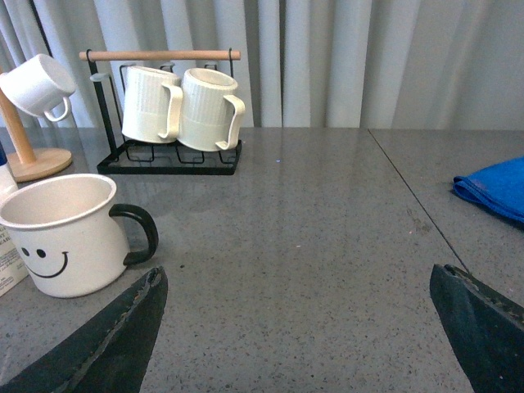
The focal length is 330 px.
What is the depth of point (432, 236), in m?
0.363
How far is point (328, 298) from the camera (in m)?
0.287
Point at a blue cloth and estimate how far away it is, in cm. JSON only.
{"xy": [495, 188], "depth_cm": 40.8}
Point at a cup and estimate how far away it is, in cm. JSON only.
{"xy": [61, 233], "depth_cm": 24.6}
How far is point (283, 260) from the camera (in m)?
0.330
